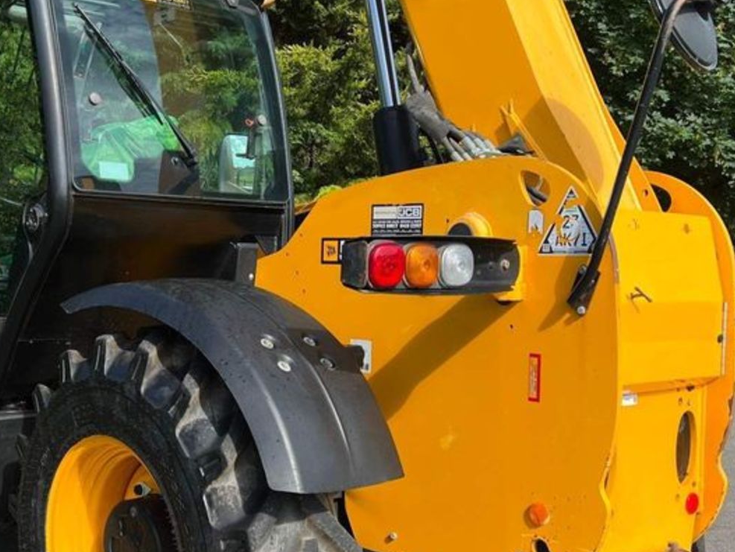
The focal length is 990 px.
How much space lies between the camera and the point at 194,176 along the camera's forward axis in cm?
353

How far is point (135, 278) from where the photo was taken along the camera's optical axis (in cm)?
344

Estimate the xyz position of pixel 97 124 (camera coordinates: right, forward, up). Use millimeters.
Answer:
(-919, 3311, 519)

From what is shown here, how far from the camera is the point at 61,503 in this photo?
2968 mm

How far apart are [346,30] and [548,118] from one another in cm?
835

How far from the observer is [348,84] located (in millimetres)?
10115

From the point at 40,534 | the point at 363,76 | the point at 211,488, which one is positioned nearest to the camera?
the point at 211,488

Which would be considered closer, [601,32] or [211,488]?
[211,488]

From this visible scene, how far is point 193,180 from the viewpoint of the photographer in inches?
139

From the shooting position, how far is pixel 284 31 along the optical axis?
11255 millimetres

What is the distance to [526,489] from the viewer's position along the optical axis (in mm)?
2588

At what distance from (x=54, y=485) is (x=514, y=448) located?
54.8 inches

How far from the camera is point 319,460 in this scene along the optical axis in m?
2.47

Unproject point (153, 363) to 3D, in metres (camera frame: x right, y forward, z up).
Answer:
(-0.59, 2.69, -0.24)

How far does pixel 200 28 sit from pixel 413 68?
0.88 metres

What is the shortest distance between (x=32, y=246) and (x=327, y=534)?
1.43 metres

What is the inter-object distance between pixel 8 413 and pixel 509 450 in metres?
1.83

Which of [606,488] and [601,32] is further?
[601,32]

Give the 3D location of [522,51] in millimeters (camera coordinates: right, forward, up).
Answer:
(442, 2973, 651)

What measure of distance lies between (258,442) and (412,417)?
541 mm

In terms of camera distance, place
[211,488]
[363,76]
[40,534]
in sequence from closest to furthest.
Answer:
1. [211,488]
2. [40,534]
3. [363,76]

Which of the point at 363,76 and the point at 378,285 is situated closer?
the point at 378,285

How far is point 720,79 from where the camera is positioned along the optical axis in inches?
414
